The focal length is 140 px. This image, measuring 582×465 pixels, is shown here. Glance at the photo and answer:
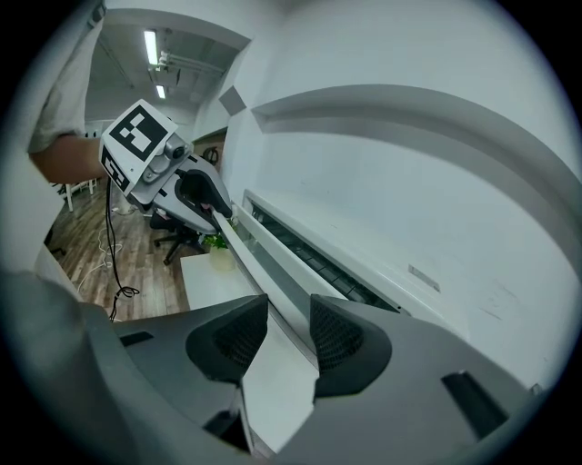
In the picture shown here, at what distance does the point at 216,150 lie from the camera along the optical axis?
1.19 metres

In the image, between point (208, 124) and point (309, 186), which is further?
point (208, 124)

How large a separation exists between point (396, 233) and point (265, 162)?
39.27 inches

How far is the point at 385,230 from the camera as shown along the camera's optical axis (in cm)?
48.4

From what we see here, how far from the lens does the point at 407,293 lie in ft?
0.32

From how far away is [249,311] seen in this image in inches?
2.86

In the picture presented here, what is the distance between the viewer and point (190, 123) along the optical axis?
3293 mm

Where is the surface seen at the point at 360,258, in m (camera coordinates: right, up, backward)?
(0.074, -0.031, -0.134)

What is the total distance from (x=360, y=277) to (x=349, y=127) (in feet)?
2.28

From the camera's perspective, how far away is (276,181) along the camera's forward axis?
92.7 cm

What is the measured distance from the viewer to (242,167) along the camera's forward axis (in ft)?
3.43

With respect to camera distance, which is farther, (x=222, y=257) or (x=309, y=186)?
(x=309, y=186)

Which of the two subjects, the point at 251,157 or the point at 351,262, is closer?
the point at 351,262

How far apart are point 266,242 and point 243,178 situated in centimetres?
110.9

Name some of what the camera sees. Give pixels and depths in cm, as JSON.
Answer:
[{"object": "handle bar", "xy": [258, 276], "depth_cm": 12.0}]

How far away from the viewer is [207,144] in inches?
98.33

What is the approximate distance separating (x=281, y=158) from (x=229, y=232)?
86.4 cm

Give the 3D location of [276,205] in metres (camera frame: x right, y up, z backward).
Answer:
(-0.023, 0.040, -0.227)
